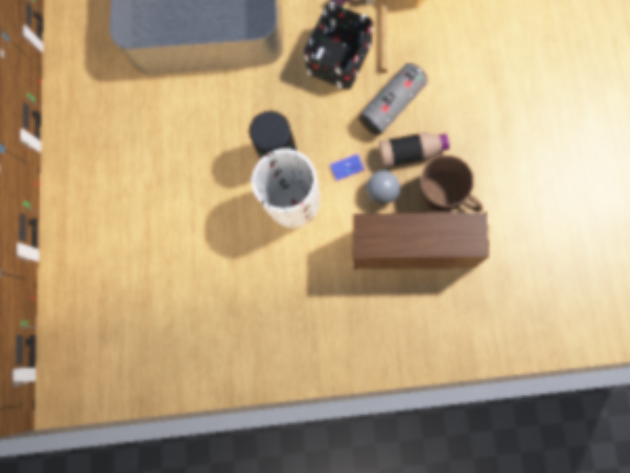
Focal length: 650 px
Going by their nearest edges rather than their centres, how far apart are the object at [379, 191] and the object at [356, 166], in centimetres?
2.5 cm

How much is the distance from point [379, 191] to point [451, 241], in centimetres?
15.8 cm

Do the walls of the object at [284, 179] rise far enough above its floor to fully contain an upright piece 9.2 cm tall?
yes

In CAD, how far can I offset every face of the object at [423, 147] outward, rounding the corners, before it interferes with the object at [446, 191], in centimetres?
1.7 cm

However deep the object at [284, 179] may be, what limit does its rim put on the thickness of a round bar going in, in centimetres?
8.8 cm

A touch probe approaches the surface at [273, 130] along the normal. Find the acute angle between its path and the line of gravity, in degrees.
1 deg

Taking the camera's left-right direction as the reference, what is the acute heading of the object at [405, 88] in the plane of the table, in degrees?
48 deg

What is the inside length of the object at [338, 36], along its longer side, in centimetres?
10.5 cm

